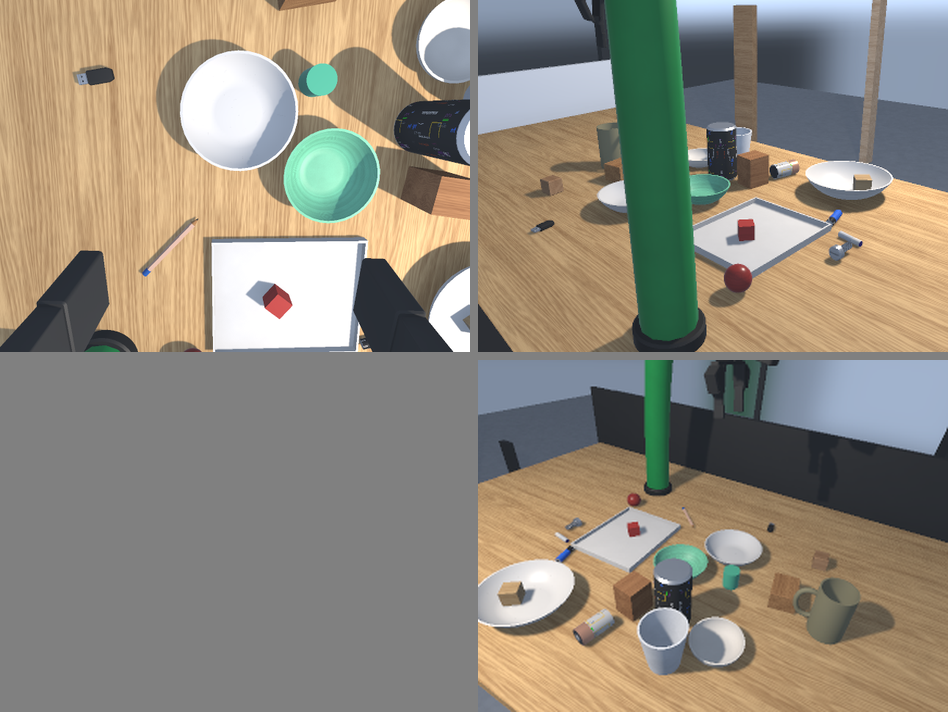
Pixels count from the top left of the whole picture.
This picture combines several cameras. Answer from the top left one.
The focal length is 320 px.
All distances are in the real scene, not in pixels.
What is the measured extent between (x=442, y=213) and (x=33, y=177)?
50.1 centimetres

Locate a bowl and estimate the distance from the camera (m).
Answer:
(238, 111), 0.401 m

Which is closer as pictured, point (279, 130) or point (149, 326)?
point (279, 130)

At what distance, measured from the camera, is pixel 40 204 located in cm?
42.0

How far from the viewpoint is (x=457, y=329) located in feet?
1.566

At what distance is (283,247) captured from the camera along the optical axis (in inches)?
17.38

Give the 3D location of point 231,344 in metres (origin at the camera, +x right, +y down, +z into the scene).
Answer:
(-0.006, 0.247, 0.470)

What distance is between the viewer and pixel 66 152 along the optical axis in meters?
0.408

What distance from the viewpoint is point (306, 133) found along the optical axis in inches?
16.29

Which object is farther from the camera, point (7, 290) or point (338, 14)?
point (7, 290)

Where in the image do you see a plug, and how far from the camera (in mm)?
[96, 76], 381 mm

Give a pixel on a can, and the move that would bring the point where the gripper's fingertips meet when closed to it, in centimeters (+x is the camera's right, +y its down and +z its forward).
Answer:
[435, 129], offset (20.7, -8.1, 22.9)

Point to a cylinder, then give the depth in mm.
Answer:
(318, 80), 361 mm

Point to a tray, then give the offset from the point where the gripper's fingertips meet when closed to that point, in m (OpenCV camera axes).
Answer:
(307,283), offset (0.103, 0.118, 0.352)

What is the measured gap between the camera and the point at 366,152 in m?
0.397

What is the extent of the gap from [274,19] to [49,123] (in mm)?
303

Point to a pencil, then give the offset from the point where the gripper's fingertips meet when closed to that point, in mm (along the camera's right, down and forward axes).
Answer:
(170, 248), offset (-86, 63, 329)

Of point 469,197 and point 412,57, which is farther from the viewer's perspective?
point 412,57

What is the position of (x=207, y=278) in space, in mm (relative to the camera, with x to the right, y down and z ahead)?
(-39, 143, 450)

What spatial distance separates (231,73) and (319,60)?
11.0cm

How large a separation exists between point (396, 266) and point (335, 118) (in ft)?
0.759

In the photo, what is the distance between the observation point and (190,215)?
0.431 meters

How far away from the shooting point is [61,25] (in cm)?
37.7
